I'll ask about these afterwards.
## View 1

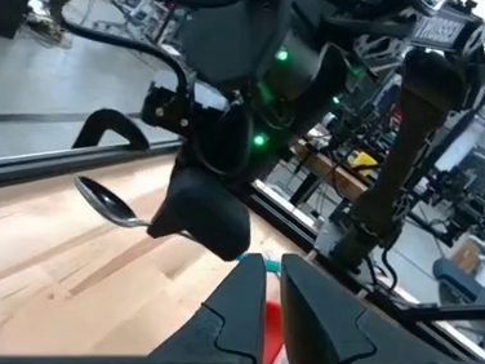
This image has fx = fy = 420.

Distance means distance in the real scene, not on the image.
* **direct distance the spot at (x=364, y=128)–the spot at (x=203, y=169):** 162.4cm
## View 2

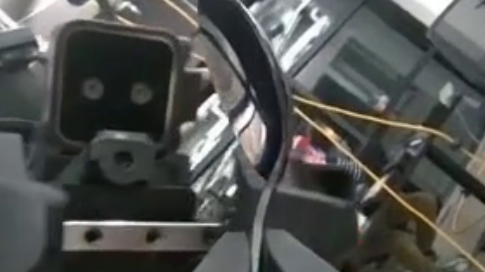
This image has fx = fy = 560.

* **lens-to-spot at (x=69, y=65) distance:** 21.4cm
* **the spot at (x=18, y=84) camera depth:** 26.5cm
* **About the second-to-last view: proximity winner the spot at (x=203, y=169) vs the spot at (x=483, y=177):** the spot at (x=203, y=169)
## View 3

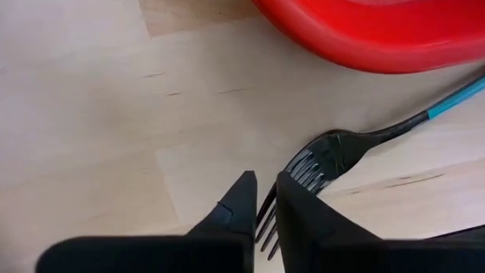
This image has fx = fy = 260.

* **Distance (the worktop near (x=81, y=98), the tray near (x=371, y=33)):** 10.8cm
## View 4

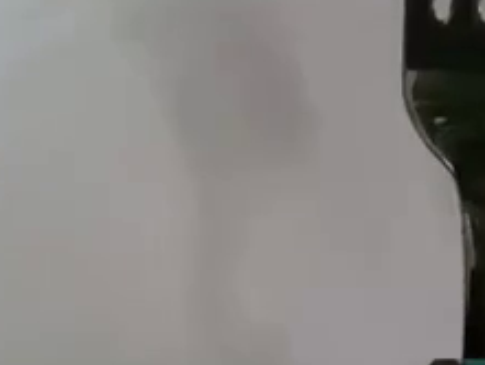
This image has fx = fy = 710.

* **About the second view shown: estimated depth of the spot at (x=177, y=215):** 21.4cm
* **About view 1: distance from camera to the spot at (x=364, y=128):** 182.8cm
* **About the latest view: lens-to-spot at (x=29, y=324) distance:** 15.1cm
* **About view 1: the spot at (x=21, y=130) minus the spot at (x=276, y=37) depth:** 205.1cm
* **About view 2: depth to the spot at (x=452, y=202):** 405.4cm
